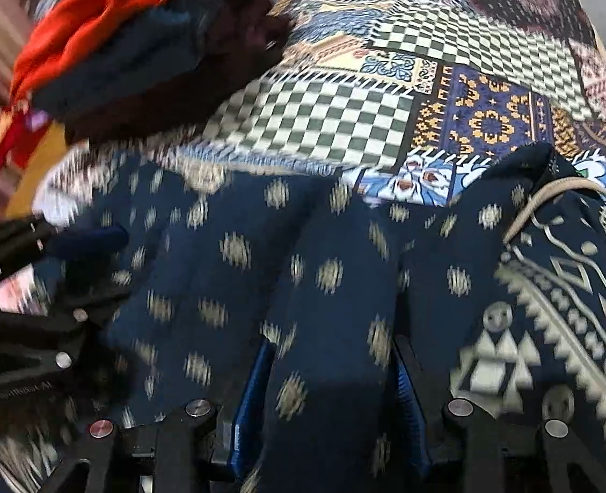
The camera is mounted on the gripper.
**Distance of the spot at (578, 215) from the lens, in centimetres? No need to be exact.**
Roughly 13 centimetres.

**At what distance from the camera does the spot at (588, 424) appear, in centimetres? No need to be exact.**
Roughly 6 centimetres.

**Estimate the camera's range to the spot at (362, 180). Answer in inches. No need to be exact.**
Roughly 9 inches.

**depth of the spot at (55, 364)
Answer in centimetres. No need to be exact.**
Roughly 11 centimetres.

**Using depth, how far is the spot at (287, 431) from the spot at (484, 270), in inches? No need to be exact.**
Roughly 4 inches.

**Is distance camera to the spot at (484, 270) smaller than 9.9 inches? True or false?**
True.

